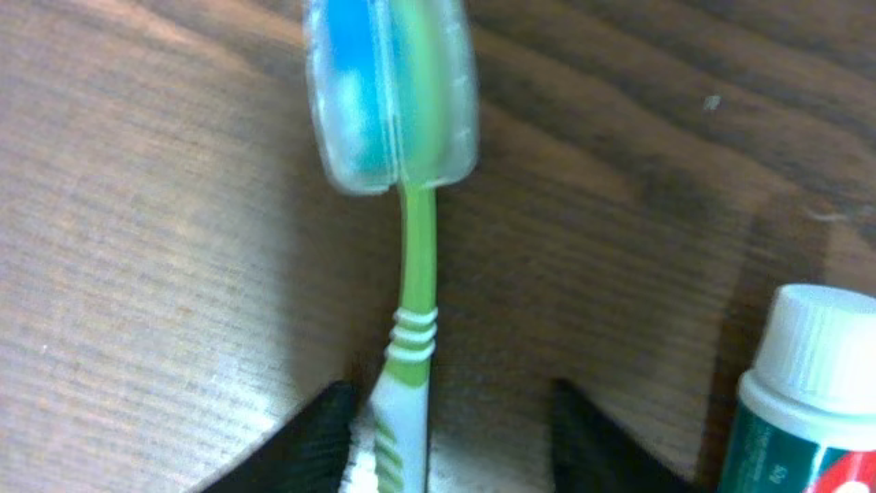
fingertip distance (the container @ column 804, row 426) ... 2.6 inches
fingertip distance (the green toothbrush) ... 2.7 inches
